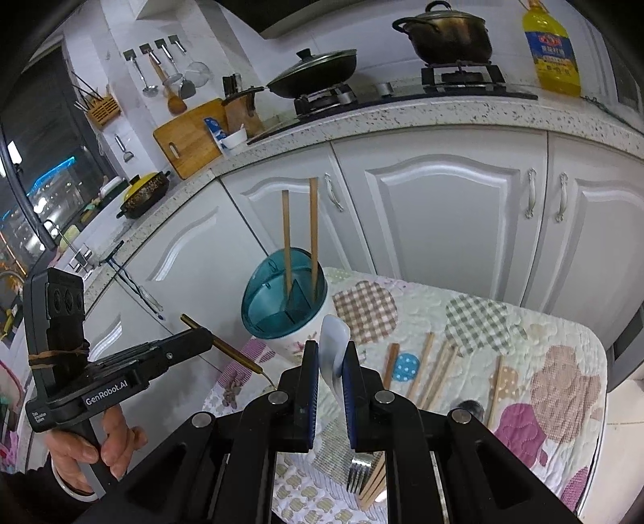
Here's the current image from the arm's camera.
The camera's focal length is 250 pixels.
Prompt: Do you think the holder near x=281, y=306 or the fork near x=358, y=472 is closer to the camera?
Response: The fork.

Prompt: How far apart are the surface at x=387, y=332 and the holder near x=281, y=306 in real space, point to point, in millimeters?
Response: ~157 millimeters.

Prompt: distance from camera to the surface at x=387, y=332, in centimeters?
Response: ~34.8 centimeters.

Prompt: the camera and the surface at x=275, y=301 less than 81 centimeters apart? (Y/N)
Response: Y.

